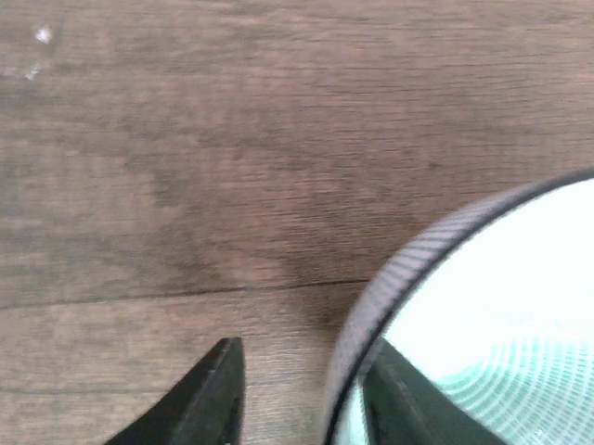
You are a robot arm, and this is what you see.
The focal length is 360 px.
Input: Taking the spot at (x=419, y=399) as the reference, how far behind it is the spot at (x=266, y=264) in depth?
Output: 0.054 metres.
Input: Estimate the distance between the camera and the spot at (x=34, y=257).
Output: 0.103 metres.
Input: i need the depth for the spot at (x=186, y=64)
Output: 0.101 metres.
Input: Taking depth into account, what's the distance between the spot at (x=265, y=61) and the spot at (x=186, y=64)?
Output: 0.022 metres.
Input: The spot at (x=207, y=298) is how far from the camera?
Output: 0.112 metres.
